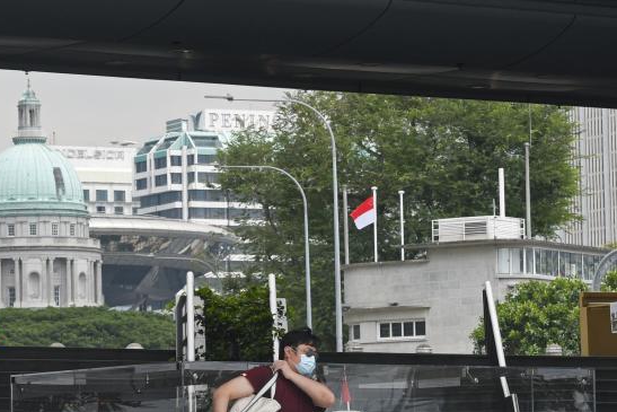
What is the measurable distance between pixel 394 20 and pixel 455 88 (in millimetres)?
2168

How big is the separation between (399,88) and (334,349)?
55871 mm

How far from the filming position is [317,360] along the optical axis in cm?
1430

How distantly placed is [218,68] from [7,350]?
5.99 meters

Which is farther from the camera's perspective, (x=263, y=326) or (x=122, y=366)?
(x=263, y=326)

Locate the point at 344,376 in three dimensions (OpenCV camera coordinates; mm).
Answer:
(265, 1253, 15542)

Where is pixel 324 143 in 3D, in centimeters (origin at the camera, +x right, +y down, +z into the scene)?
(59, -232, 7926)

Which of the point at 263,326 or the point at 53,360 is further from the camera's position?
the point at 263,326

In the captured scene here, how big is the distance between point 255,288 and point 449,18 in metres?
11.6

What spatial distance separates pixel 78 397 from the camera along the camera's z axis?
15581 millimetres

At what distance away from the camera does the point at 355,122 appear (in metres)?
79.6

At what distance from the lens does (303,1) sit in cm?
1873

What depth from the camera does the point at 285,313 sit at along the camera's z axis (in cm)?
3020

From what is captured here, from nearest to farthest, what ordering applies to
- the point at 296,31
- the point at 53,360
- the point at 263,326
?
1. the point at 296,31
2. the point at 53,360
3. the point at 263,326

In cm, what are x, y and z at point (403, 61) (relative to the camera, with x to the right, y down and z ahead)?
(89, -136, 1992)

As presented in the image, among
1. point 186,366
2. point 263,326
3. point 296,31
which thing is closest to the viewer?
point 186,366

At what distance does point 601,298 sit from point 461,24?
1579cm

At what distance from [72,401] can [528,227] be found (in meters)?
65.3

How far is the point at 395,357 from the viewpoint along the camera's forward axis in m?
18.2

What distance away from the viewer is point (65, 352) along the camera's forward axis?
25425 millimetres

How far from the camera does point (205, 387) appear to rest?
14827 mm

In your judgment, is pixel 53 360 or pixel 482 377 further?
pixel 53 360

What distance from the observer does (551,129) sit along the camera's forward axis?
7868 cm
